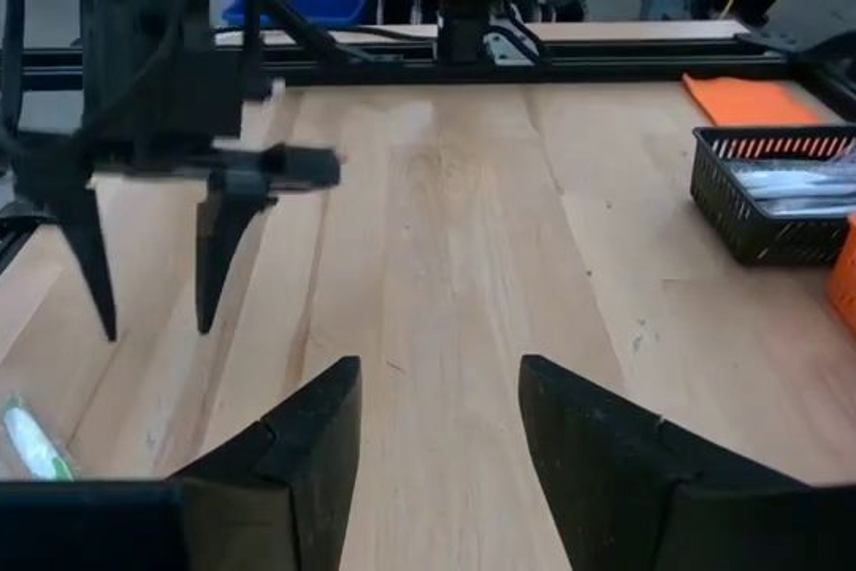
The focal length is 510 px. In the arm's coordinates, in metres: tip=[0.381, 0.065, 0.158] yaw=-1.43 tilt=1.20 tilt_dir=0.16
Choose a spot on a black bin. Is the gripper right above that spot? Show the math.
Black bin: pixel (769, 240)
Going straight down, the gripper lands: below the image
Offset right in the image ≈ 0.234 m
Offset up in the image ≈ 0.201 m
Image right, in the arm's axes = (cos(yaw), sin(yaw)) = (cos(-1.43), sin(-1.43)) = (0.140, -0.990)
Image up, in the arm's axes = (-sin(yaw), cos(yaw)) = (0.990, 0.140)
Move = offset right · image right + offset up · image up = 0.234 · (0.140, -0.990) + 0.201 · (0.990, 0.140) = (0.232, -0.204) m
Target = tip + move = (0.381, 0.065) + (0.232, -0.204) = (0.613, -0.139) m
Length of the move = √(0.232² + (-0.204)²) = 0.309 m
Lined up (within 0.02 m)? 0.309 ≥ 0.02, so no
